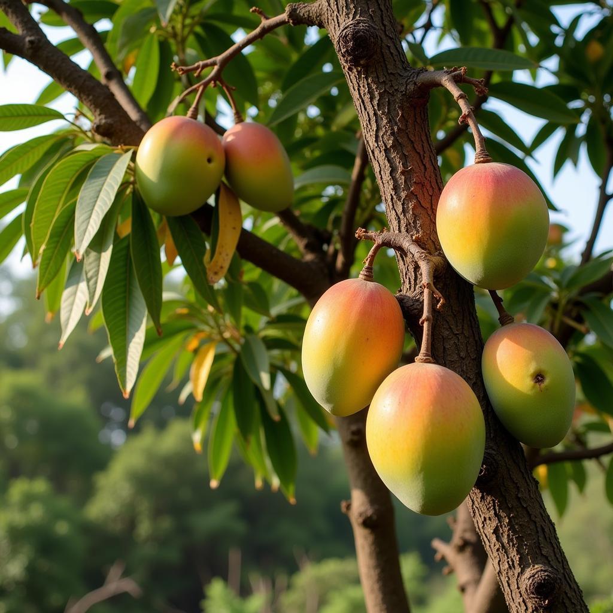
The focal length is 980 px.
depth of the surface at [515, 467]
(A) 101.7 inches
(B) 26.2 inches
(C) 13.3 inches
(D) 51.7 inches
B

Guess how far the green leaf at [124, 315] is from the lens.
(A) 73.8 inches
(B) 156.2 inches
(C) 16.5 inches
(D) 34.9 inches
D

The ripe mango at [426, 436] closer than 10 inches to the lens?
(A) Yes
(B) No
B

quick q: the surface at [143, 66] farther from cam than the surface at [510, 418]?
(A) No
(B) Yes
B

